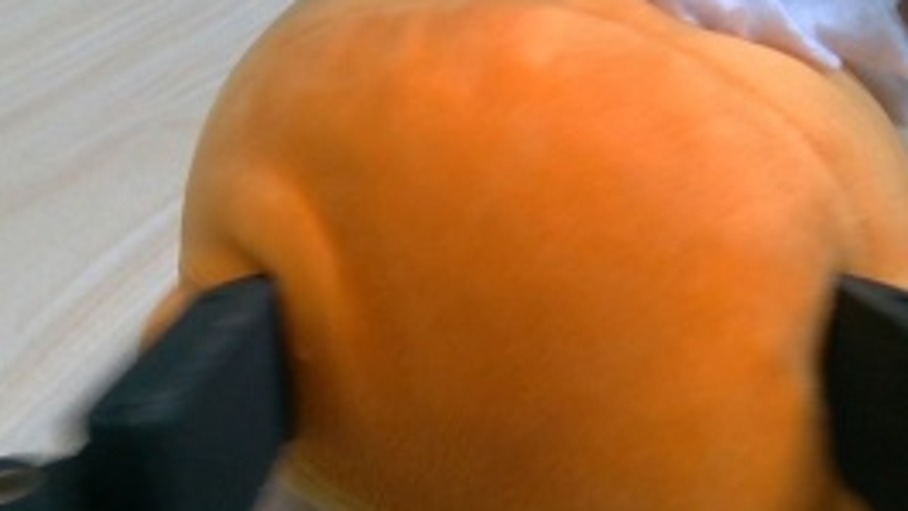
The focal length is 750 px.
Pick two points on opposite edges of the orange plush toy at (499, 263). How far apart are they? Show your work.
Physical size ≈ 7.7 cm
Endpoints: (194, 169), (816, 361)
Size in the image = √((816 − 194)² + (361 − 169)²) = 651 px
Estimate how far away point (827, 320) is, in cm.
8.2
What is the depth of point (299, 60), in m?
0.089
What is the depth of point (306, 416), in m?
0.088
